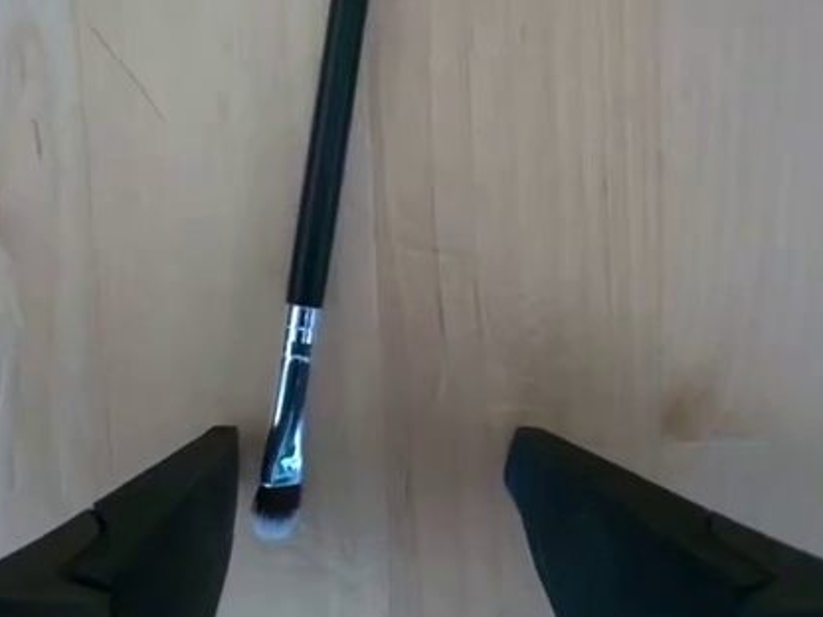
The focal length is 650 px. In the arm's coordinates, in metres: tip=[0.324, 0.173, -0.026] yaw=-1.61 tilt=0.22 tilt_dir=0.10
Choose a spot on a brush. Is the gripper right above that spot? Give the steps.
Brush: at (313, 234)
Spot straight below the gripper: (386, 457)
Offset right in the picture ≈ -0.011 m
Offset up in the picture ≈ 0.037 m
Picture right, in the arm's axes = (cos(yaw), sin(yaw)) = (cos(-1.61), sin(-1.61)) = (-0.039, -0.999)
Picture up, in the arm's axes = (-sin(yaw), cos(yaw)) = (0.999, -0.039)
Move = offset right · picture right + offset up · picture up = -0.011 · (-0.039, -0.999) + 0.037 · (0.999, -0.039) = (0.037, 0.010) m
Goal = tip + move = (0.324, 0.173) + (0.037, 0.010) = (0.361, 0.183) m
Distance to move = √(0.037² + 0.010²) = 0.038 m
Lined up (within 0.02 m)? 0.038 ≥ 0.02, so no
